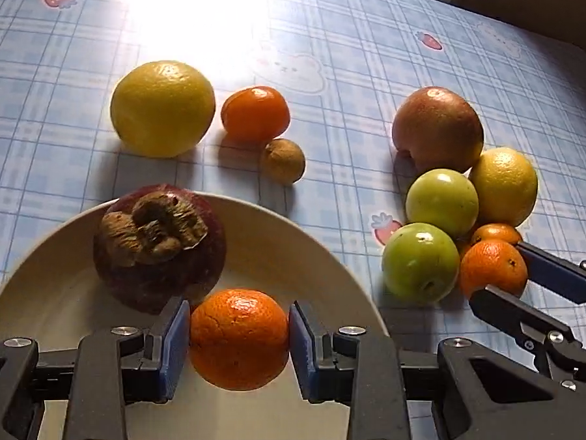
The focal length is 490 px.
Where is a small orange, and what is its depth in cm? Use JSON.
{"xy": [237, 330], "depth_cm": 13.7}
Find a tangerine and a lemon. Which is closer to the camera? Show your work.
Tangerine: pixel (490, 263), depth ~ 22.4 cm
Lemon: pixel (161, 106), depth ~ 24.9 cm
Compare the depths: 22.4 < 24.9
Answer: tangerine
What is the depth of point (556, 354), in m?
0.17
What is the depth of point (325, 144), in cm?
32.7
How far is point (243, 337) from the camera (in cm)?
13.7
